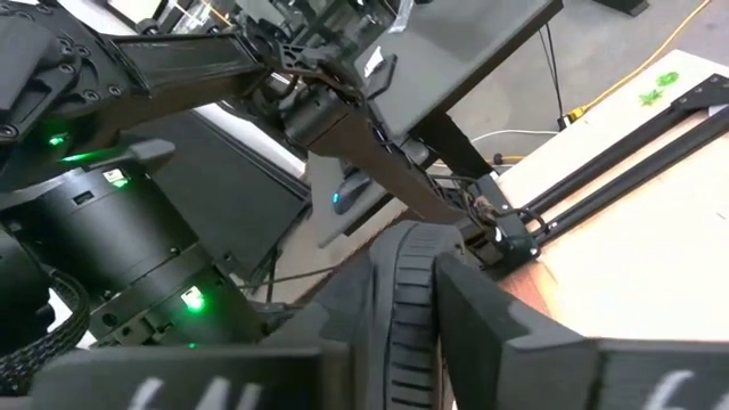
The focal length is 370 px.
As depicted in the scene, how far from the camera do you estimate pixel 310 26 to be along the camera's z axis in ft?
10.163

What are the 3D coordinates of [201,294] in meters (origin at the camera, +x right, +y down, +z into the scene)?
(-0.070, 0.037, 0.151)

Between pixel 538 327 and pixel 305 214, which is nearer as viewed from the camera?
pixel 538 327

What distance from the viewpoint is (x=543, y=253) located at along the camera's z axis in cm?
55.6

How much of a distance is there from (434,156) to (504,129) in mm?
1387

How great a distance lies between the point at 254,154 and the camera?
306.7cm

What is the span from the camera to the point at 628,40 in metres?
1.798

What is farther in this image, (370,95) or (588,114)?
(370,95)

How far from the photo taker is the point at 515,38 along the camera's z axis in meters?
0.713

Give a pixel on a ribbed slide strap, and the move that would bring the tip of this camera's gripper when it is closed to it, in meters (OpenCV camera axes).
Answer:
(410, 297), offset (0.000, 0.006, -0.013)

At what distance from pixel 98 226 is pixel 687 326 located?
0.525 metres

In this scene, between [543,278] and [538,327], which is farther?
[543,278]

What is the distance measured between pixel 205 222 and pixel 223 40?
2884mm

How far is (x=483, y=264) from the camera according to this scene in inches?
22.91

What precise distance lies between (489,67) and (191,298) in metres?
0.740

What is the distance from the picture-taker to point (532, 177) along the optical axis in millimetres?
650

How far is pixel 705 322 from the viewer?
0.384m

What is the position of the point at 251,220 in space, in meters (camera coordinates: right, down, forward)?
(-0.982, 0.128, 3.012)
